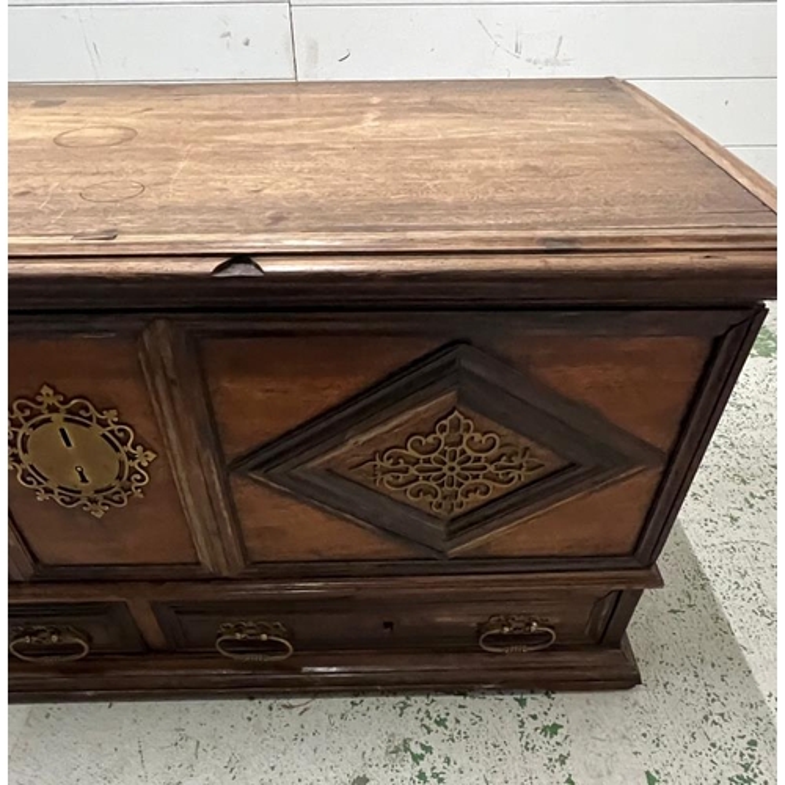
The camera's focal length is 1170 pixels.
farther from camera (the chest lid vs the base molding near (324, 672)): The base molding
